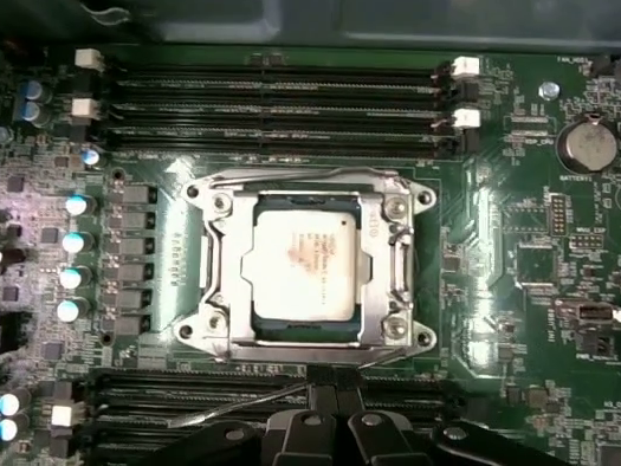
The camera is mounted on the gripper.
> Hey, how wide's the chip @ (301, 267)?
roughly 4.3 cm
